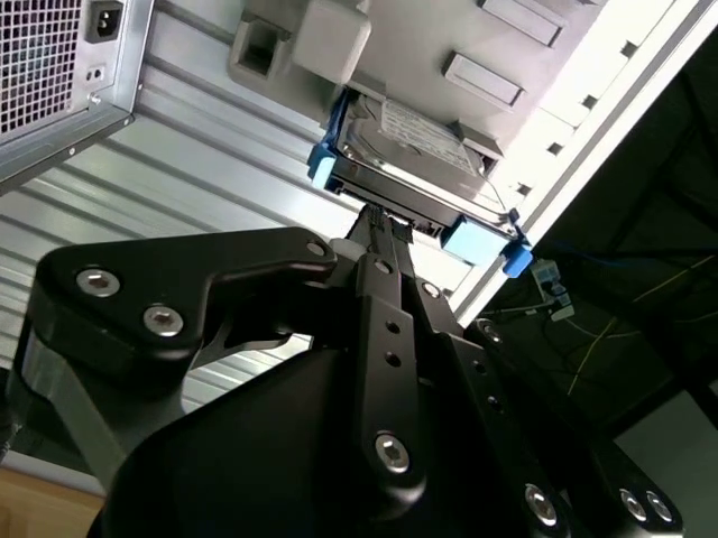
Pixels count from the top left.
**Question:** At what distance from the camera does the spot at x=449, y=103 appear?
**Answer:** 324 mm

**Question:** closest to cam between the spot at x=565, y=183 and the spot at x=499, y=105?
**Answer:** the spot at x=499, y=105

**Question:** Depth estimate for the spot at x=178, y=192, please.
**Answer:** 384 mm

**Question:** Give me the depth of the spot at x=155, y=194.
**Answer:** 386 mm

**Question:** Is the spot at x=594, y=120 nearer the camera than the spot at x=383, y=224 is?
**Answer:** no

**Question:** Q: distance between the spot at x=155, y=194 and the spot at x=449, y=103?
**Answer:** 258 mm

